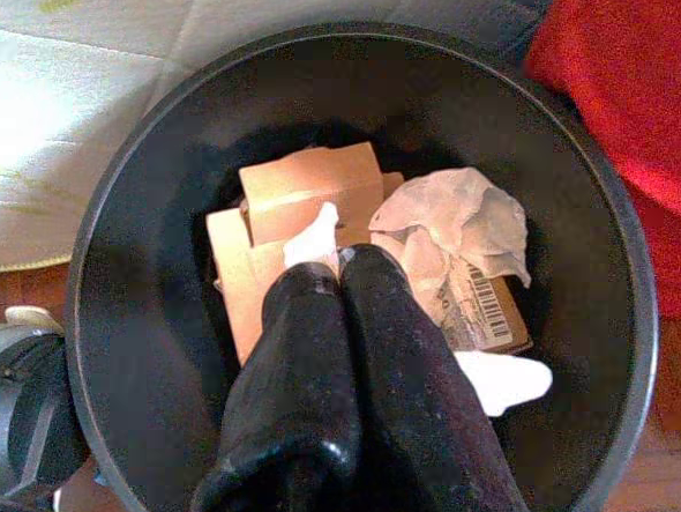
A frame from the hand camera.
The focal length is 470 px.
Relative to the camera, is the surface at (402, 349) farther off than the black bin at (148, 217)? No.
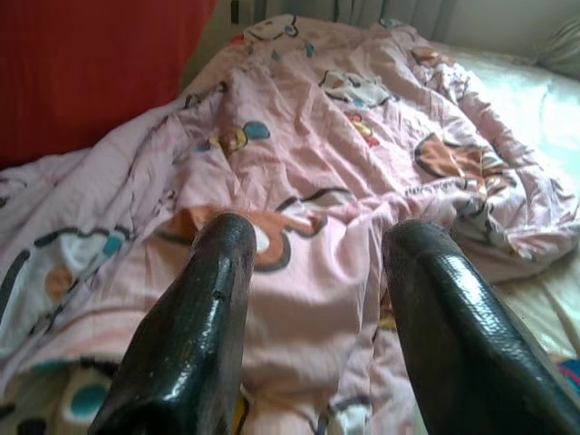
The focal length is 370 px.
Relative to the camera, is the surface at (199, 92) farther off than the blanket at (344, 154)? Yes.
